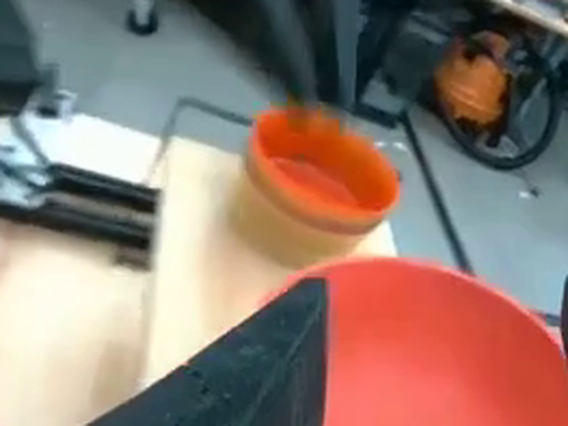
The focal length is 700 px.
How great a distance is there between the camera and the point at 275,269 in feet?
1.63

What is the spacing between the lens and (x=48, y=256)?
0.62m

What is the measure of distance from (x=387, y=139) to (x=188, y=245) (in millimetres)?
2605

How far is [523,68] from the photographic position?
10.726 ft

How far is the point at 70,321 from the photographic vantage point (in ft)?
1.91

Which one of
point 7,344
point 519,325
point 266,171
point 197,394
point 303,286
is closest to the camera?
point 197,394

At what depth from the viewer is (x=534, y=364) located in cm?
30.7

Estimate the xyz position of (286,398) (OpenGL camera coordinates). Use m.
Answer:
(0.001, -0.020, -0.078)

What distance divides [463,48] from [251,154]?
291.3cm

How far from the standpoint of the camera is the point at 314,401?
0.09 m

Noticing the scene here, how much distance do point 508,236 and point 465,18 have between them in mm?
1074

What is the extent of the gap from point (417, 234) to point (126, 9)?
1492mm

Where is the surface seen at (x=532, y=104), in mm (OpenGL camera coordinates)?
(1274, 554, -3433)

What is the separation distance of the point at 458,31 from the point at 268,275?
2.93m

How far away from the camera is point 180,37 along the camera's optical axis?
2.92 m

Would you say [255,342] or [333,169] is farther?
[333,169]

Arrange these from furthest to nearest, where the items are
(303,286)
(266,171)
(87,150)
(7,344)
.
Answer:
(87,150) > (7,344) > (266,171) > (303,286)

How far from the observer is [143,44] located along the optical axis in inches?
109.03

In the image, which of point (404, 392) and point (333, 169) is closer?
point (404, 392)

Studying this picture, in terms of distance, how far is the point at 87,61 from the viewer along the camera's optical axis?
2.52 m

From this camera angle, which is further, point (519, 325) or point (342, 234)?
point (342, 234)

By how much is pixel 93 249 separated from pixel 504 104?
2985 millimetres

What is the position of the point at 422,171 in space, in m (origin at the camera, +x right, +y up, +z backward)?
(0.592, 0.175, -2.922)
